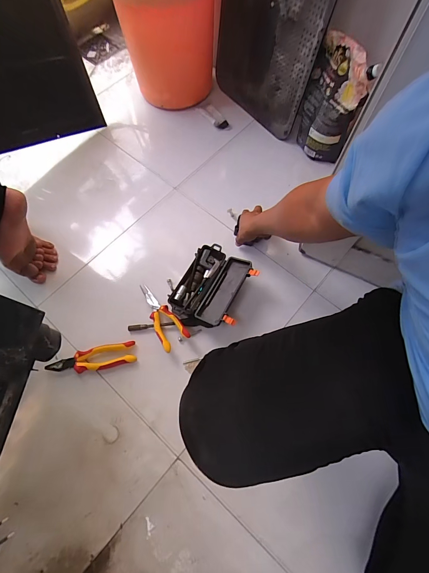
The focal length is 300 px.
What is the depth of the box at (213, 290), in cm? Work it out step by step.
Edges: (221, 247), (181, 322)
Actual span across the line of sight ~ 20.2 cm
Span in the image = sqrt((221 - 181)**2 + (322 - 247)**2) = 85 px
Distance = focal length * actual span / span in the image = 300 * 20.2 / 85 = 71.3 cm
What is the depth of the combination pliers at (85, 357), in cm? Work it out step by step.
Edges: (45, 365), (131, 348)
Actual span across the line of sight ~ 20.0 cm
Span in the image = sqrt((131 - 45)**2 + (365 - 348)**2) = 88 px
Distance = focal length * actual span / span in the image = 300 * 20.0 / 88 = 68.2 cm
